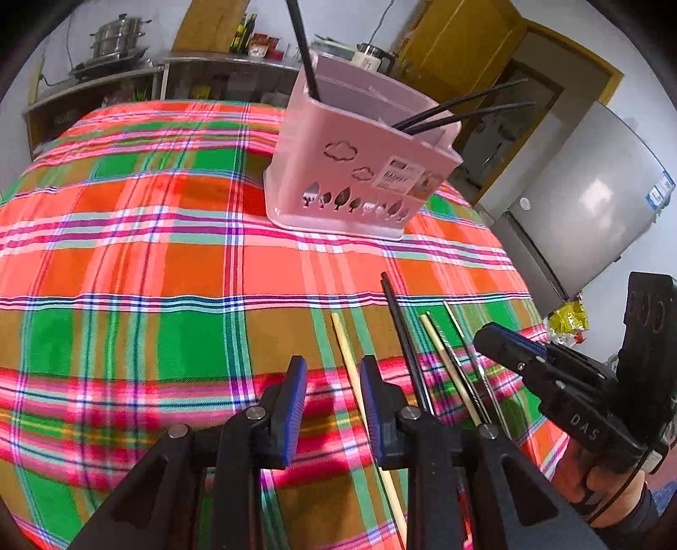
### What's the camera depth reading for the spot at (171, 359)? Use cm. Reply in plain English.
The spot at (171, 359) appears at a camera distance of 12.2 cm.

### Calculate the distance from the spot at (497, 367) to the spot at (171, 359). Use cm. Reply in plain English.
The distance of the spot at (497, 367) from the spot at (171, 359) is about 27.5 cm.

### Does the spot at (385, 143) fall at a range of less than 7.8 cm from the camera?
no

